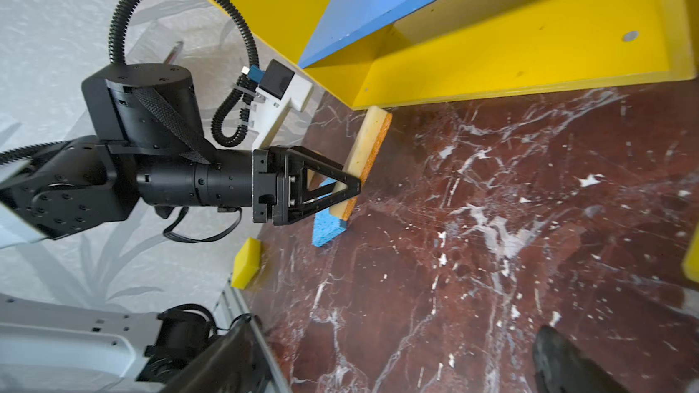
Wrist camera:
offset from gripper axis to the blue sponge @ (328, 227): 93 mm left; 186 mm down.
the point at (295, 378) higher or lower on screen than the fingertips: Lower.
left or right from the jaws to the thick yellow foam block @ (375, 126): Left.
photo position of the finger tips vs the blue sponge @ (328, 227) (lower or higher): Lower.
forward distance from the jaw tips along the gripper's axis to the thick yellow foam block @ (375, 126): 221 mm.
